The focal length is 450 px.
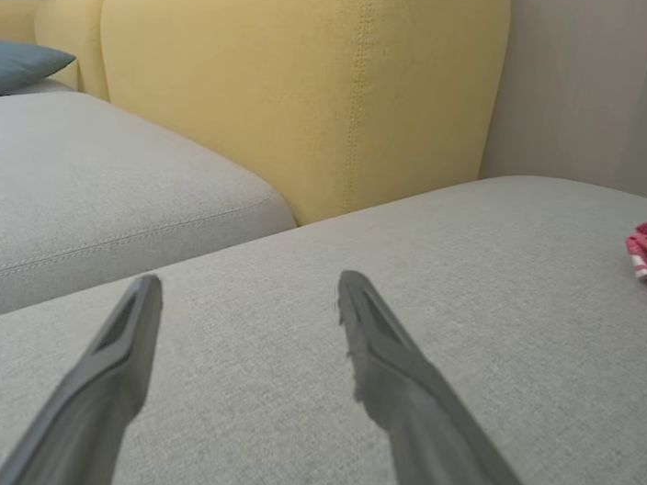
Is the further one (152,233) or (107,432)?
(152,233)

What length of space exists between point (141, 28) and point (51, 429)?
1.158 meters

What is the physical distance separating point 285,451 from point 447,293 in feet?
0.541

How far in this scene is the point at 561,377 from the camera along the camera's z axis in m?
0.248

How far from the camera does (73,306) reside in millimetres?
292

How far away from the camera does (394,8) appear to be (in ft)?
1.753

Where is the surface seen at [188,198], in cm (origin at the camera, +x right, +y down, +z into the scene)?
(-16.9, -5.5, 54.6)

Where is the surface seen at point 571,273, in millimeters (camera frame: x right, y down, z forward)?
(175, 22, 350)

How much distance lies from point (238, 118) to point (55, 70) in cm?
108.7

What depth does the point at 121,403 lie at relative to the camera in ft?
0.240

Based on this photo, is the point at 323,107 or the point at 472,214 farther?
the point at 323,107

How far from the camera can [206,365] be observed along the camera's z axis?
234 mm

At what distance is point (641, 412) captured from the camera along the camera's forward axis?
9.12 inches

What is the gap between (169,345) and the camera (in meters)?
0.247

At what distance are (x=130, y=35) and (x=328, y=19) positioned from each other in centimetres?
76.8

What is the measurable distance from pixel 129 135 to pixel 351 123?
0.419 meters

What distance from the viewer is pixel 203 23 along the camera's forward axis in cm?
77.2

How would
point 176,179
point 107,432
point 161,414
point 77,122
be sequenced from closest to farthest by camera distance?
point 107,432
point 161,414
point 176,179
point 77,122

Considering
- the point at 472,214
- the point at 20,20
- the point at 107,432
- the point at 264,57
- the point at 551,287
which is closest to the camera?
the point at 107,432

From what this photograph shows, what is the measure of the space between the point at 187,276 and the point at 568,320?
253mm

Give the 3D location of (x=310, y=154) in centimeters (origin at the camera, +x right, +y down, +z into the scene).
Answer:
(-2.0, -12.1, 62.7)

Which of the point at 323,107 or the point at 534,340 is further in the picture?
the point at 323,107

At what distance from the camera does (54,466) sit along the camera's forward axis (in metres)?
0.055
